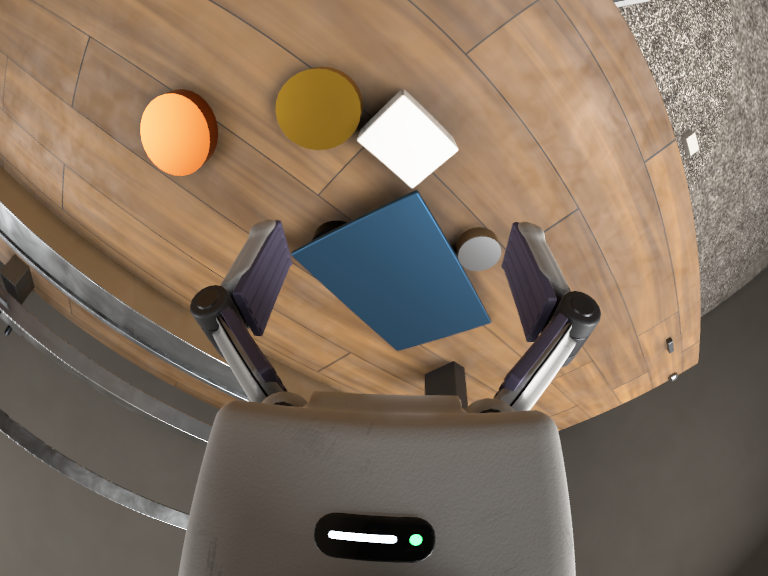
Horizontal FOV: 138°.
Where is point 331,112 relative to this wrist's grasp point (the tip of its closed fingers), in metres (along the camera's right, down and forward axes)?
(-0.045, -0.113, 0.082)

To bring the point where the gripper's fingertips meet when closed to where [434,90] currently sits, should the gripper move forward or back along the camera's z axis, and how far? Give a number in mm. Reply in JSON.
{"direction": "forward", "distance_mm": 79}

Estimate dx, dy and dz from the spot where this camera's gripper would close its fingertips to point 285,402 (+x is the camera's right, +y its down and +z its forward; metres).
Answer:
(-0.028, 0.047, -0.066)

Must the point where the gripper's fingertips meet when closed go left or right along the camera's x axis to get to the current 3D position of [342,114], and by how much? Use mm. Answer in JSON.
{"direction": "left", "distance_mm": 37}

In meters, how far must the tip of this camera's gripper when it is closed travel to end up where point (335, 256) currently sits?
0.180

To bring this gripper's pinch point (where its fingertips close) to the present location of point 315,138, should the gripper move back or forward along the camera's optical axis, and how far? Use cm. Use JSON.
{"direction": "forward", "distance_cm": 9.7}

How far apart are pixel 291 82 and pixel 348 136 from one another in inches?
2.48

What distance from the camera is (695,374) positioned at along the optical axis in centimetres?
137.3

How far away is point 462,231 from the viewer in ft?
1.007

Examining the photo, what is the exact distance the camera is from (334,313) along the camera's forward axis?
40.6 centimetres

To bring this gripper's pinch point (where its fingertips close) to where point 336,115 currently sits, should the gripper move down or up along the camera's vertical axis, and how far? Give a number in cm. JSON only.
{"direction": "up", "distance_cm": 11.1}

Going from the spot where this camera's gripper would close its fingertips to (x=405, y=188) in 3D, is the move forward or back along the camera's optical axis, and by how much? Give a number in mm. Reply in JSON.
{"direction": "forward", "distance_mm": 143}

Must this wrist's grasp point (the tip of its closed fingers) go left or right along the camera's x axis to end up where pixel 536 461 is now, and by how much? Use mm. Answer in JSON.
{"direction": "right", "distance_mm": 22}

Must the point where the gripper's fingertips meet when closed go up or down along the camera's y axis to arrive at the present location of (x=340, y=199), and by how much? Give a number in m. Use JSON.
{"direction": "up", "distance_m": 0.062}

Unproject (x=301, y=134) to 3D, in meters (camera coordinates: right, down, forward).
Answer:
(-0.066, -0.123, 0.230)

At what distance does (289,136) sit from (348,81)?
66mm

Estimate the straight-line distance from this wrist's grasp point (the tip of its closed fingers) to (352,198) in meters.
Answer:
0.169

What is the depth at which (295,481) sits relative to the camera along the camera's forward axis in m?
0.046

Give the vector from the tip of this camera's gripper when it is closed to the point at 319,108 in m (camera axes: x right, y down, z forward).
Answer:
(-0.054, -0.116, 0.079)

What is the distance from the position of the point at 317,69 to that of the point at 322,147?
65 mm
